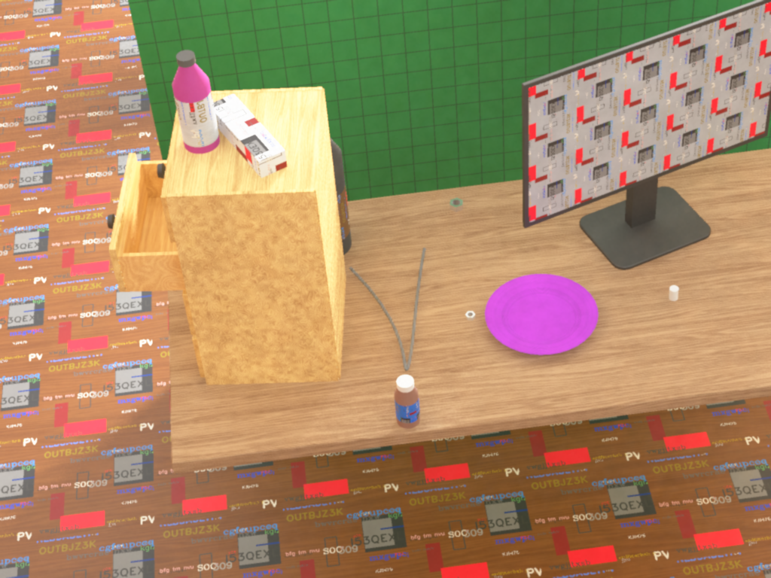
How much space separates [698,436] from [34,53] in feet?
7.982

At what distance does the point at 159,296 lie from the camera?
160.59 inches

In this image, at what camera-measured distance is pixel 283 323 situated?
2.795 m

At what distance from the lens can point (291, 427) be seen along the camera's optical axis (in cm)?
282.9

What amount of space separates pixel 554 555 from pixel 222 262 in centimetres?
116.0

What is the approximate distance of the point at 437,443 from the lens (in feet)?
12.047

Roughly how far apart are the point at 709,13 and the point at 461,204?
2.222 feet

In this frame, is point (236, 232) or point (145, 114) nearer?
point (236, 232)

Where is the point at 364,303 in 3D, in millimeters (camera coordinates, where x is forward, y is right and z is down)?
(3038, -40, 28)

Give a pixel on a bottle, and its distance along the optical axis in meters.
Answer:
[195, 105], 2.591 meters

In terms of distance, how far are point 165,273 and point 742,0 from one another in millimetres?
1392

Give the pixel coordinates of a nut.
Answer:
[458,202]

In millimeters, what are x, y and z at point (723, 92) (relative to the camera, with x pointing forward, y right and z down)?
(2973, 636, -370)

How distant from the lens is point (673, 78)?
2888 millimetres

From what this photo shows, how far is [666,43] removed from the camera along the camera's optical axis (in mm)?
2821

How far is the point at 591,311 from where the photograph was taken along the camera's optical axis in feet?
9.727

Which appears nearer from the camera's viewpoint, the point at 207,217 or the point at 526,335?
the point at 207,217

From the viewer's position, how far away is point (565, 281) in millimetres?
3023
